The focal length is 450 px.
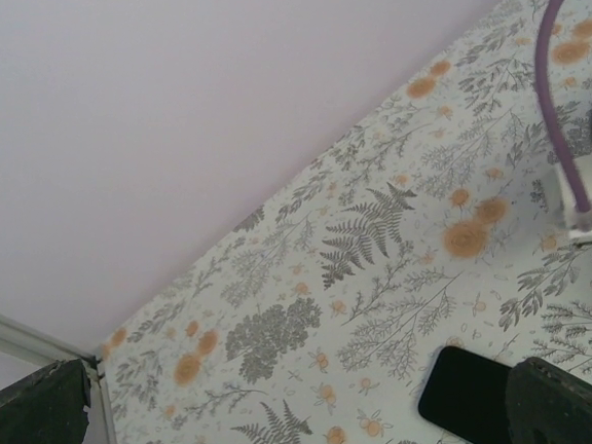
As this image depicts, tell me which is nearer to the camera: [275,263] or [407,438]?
[407,438]

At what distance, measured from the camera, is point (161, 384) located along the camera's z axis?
0.559m

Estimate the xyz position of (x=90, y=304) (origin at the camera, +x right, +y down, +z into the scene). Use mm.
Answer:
(-295, 119, 629)

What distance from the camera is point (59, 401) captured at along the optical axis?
83mm

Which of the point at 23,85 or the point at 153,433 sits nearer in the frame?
the point at 23,85

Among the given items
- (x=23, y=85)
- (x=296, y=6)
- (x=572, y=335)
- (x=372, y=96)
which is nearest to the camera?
(x=572, y=335)

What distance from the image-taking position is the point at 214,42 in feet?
1.677

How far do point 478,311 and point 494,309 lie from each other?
0.014 metres

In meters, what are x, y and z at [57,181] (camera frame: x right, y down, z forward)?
(-0.281, -0.048, 0.515)

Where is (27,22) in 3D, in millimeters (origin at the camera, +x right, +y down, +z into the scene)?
(-259, -192, 420)

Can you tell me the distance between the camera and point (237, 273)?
1.980 feet

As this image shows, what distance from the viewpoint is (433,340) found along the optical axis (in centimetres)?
42.4

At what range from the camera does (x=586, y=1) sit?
0.572 metres

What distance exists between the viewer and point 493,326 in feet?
1.328

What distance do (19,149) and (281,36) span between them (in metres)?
0.327

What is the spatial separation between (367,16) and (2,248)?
1.782ft

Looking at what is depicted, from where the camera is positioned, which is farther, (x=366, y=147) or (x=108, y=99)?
(x=366, y=147)

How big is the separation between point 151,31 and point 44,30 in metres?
0.103

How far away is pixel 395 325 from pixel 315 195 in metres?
0.228

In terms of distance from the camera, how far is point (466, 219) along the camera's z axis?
480mm

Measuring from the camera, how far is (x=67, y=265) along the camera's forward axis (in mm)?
580

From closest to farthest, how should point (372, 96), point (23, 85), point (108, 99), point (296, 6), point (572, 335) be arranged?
1. point (572, 335)
2. point (23, 85)
3. point (108, 99)
4. point (296, 6)
5. point (372, 96)

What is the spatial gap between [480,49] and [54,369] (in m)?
0.668
